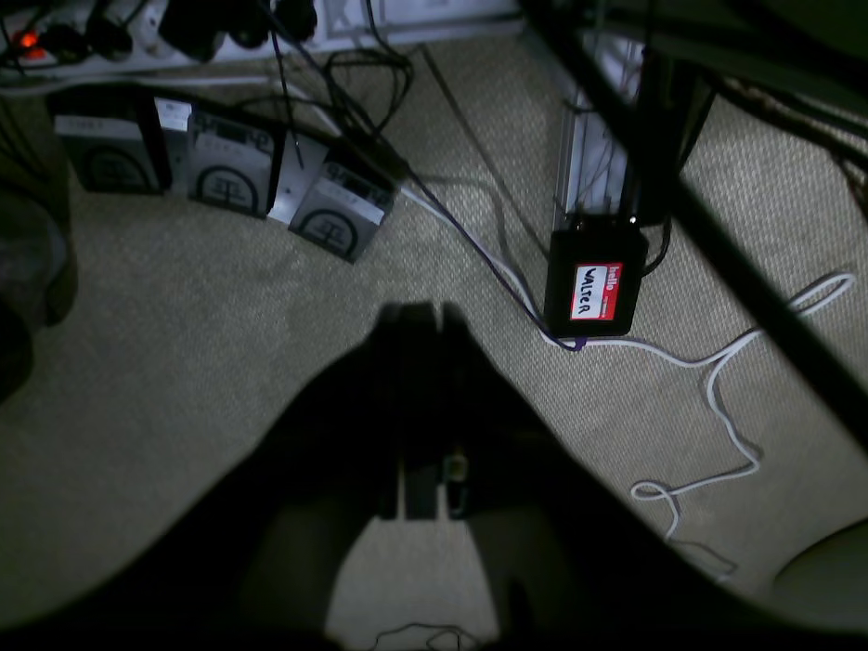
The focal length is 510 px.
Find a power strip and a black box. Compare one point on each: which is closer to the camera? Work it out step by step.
Power strip: pixel (153, 37), depth: about 43.6 cm
Black box: pixel (594, 283), depth: about 59.1 cm
Depths: 43.6 < 59.1
Closer: power strip
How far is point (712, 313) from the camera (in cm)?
72.4
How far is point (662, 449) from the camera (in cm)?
88.2
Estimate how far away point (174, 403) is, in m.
0.79
